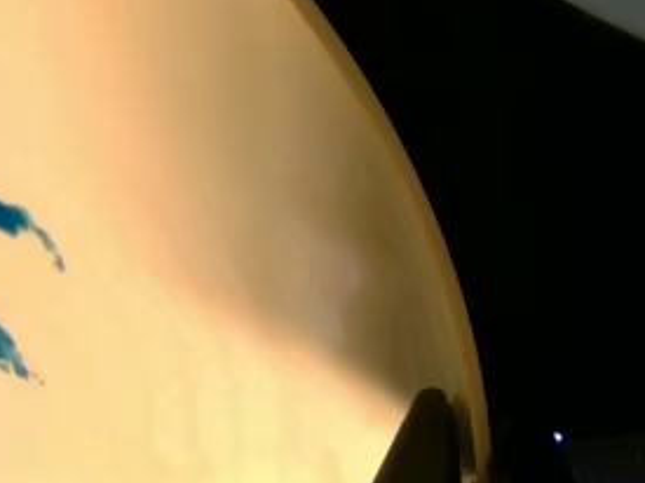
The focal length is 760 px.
Prompt: Looking at this photo, what's the depth of point (364, 359)? (Unit: centimeters) Answer in a sentence.
Response: Point (364, 359) sits 10.0 cm from the camera.

Prompt: I want the one farther from the camera, point (575, 437) or point (313, 467). Answer in a sentence.
Response: Ranking point (575, 437) and point (313, 467) by depth, the farther comes out as point (313, 467).

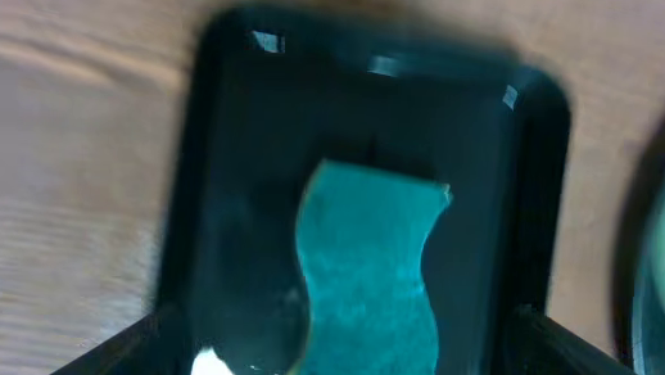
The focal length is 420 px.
Prompt: Looking at this photo, what's the depth of point (202, 280)? (Unit: centimeters) Answer in a sentence.
Response: Point (202, 280) sits 21.6 cm from the camera.

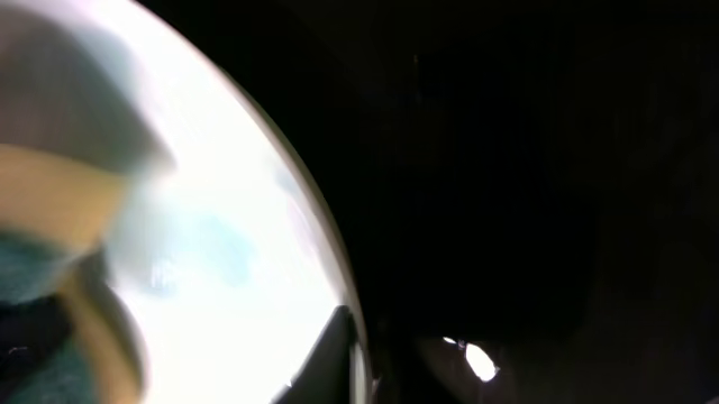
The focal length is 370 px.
Prompt: Looking at this photo, what's the depth of point (155, 339)? (Unit: centimeters) Answer in a sentence.
Response: Point (155, 339) sits 12.0 cm from the camera.

